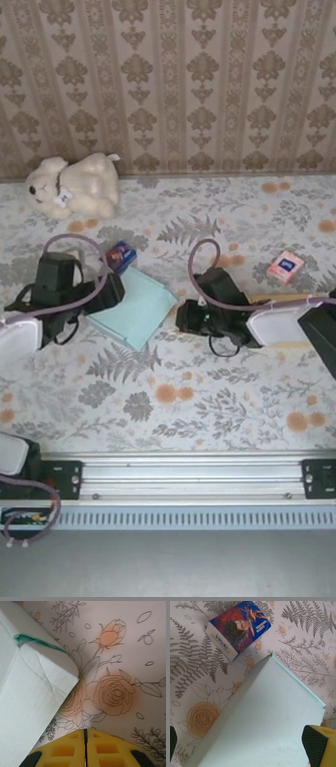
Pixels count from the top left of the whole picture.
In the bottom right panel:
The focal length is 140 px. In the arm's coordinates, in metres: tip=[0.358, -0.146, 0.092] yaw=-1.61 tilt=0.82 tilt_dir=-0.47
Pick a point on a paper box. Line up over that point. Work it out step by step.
Paper box: at (263, 717)
Where the gripper would land: (224, 730)
Gap right in the image: about 0.040 m
Gap up in the image: about 0.011 m
Image right, in the arm's axes = (cos(yaw), sin(yaw)) = (cos(-1.61), sin(-1.61)) = (-0.039, -0.999)
Image up, in the arm's axes = (-sin(yaw), cos(yaw)) = (0.999, -0.039)
Move = gap right * image right + gap up * image up = 0.040 * (-0.039, -0.999) + 0.011 * (0.999, -0.039) = (0.009, -0.040) m
Target = tip + move = (0.358, -0.146) + (0.009, -0.040) = (0.367, -0.186) m
Length of the move = sqrt(0.009^2 + (-0.040)^2) = 0.041 m
Lined up before moving (within 0.02 m)? 0.041 >= 0.02, so no
